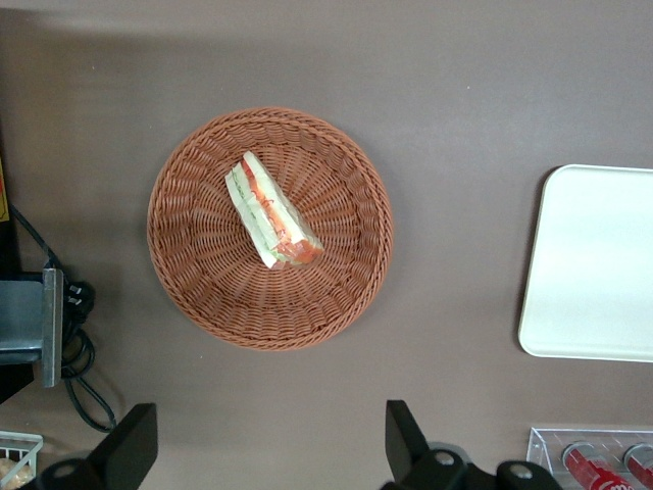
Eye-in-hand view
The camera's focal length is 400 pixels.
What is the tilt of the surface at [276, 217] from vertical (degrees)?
Roughly 51°.

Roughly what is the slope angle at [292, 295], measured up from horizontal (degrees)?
Roughly 4°.

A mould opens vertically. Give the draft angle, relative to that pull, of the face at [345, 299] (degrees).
Roughly 30°.

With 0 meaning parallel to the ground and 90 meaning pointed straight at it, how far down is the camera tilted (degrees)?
Roughly 79°.

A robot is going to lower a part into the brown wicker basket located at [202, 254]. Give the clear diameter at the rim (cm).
Roughly 27.4 cm.

